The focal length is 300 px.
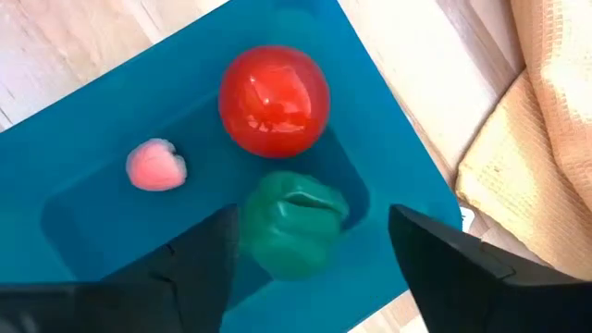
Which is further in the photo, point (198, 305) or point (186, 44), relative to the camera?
point (186, 44)

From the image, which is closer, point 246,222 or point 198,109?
point 246,222

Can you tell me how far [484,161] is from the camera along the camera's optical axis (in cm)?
18.8

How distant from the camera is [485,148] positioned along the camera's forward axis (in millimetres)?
189

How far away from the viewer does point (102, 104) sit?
6.49 inches

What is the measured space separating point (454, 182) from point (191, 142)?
16.1cm

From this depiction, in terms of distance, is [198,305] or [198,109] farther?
[198,109]

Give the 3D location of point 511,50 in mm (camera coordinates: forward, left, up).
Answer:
(191, -140, 74)

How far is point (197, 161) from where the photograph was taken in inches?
6.69

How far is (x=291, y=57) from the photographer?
13.5cm

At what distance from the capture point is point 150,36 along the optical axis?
168 mm

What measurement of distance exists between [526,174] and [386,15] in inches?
5.31

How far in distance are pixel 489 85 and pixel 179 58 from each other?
0.623 ft

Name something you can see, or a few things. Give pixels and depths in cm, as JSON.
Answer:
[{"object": "teal tupperware", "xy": [83, 139], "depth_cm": 16.4}, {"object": "dark green pepper", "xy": [295, 222], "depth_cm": 12.8}, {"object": "red ball", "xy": [274, 100], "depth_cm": 12.8}]

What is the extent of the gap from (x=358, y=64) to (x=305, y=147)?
7.5cm

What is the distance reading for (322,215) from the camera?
0.132 metres

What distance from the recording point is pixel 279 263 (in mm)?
130

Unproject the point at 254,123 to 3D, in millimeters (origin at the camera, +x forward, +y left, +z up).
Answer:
(129, 16, 18)
